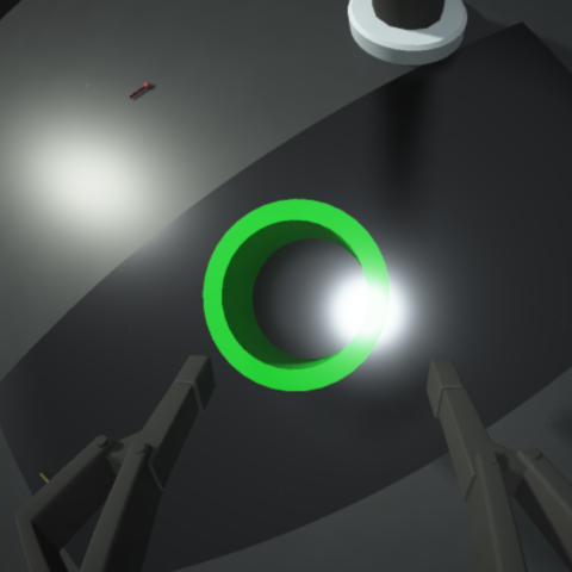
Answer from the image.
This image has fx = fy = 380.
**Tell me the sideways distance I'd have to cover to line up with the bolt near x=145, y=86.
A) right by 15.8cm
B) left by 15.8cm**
B

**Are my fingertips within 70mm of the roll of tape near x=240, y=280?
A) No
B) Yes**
A

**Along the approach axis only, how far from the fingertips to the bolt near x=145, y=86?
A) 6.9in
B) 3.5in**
A

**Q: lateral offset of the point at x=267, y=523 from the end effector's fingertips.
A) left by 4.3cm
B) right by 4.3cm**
A

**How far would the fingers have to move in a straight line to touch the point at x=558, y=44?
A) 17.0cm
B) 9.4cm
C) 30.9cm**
C

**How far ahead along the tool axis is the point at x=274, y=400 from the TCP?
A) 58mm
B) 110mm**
A

